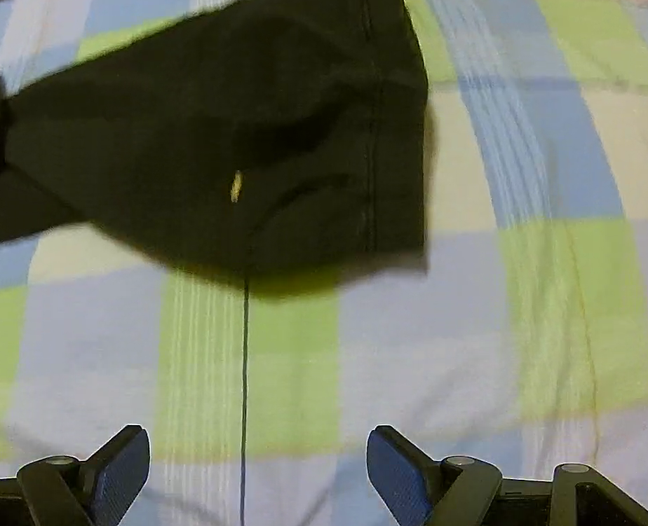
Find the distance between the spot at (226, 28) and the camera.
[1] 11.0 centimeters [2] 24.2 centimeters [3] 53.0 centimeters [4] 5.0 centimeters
3
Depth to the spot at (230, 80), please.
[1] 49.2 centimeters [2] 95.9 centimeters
1
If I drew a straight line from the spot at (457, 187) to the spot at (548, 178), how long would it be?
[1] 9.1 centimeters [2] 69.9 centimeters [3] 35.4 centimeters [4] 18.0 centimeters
1
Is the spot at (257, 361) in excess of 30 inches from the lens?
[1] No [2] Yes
1
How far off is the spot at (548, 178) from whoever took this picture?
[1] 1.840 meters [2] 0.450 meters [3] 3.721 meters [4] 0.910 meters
2
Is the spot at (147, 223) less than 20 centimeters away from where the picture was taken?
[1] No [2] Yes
1
